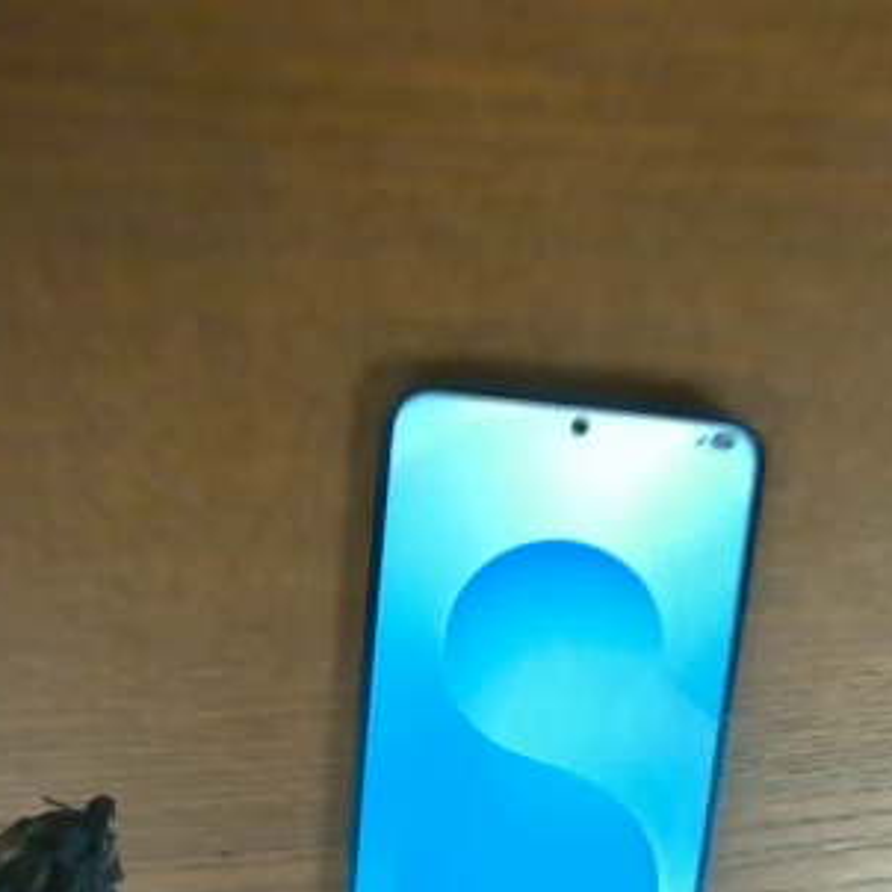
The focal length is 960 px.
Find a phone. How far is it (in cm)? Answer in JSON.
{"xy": [565, 512], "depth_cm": 19.1}
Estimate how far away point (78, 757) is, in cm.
19.7
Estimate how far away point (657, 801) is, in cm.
20.2
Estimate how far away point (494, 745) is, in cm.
19.7
